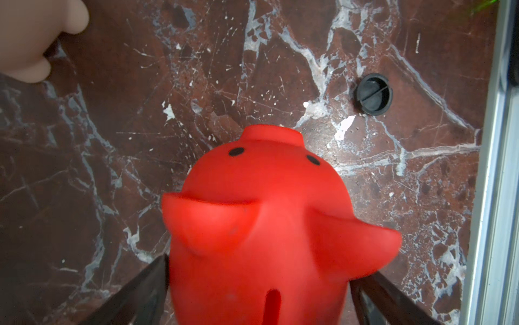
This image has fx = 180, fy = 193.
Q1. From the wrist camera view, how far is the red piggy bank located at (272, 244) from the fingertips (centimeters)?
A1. About 4.2 cm straight-line.

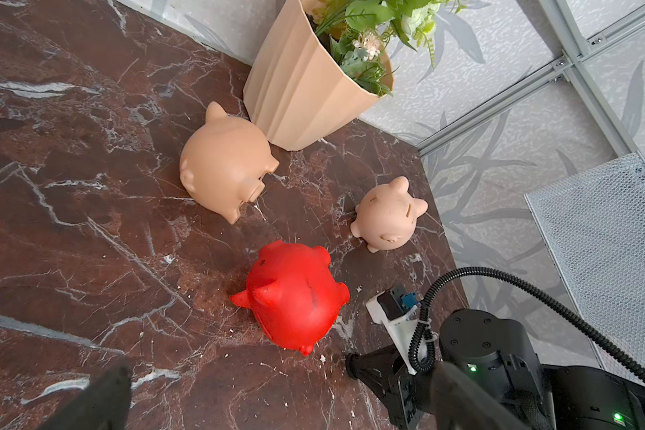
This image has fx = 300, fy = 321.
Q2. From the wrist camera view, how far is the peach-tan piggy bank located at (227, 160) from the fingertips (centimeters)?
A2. About 26.9 cm straight-line.

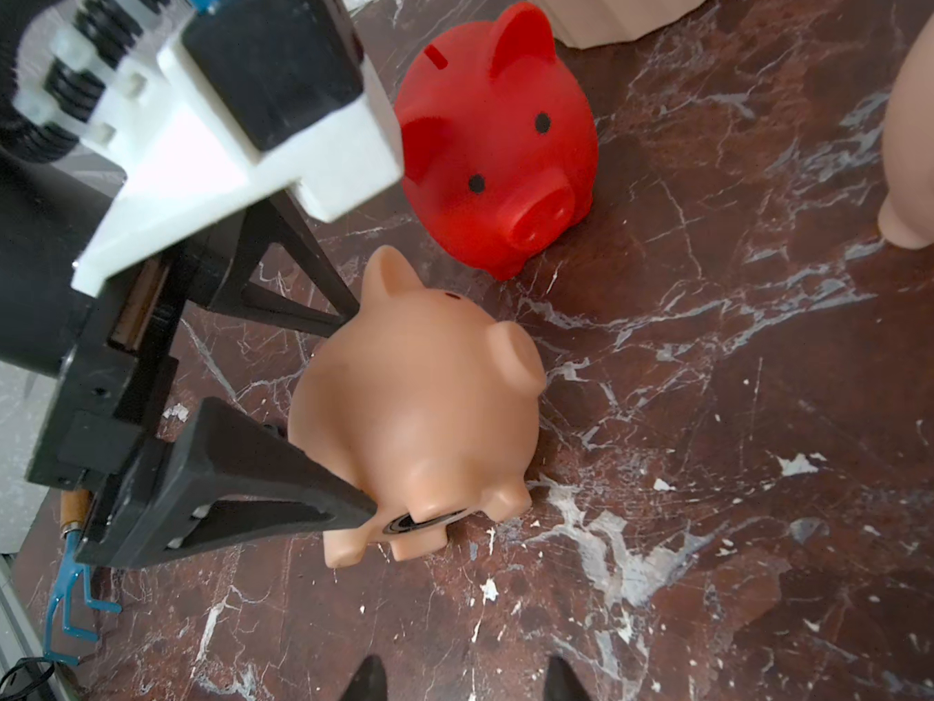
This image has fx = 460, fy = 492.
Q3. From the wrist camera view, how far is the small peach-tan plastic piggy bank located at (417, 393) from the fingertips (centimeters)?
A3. About 9.9 cm straight-line.

